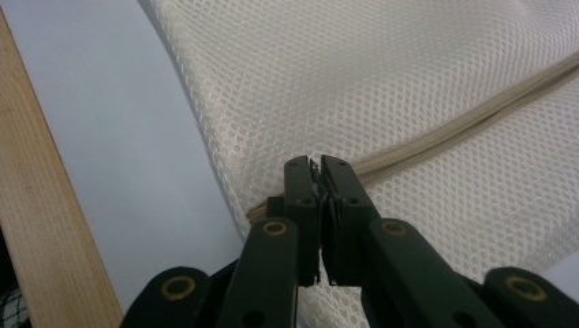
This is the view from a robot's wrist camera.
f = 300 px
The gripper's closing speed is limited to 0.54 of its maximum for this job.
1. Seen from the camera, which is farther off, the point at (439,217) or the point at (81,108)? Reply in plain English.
Of the point at (439,217) and the point at (81,108), the one sitting further away is the point at (81,108).
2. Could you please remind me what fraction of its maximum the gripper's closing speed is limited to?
The gripper's closing speed is limited to 0.54 of its maximum.
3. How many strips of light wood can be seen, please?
Just one.
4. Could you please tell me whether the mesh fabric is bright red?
No, the mesh fabric is actually white or cream, not red.
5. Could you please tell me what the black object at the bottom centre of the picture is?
It is the robot's or hand-held device's black gripper.
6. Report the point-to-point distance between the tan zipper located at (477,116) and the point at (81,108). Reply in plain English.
Measured in 3D, the distance from the tan zipper located at (477,116) to the point at (81,108) is 0.18 metres.
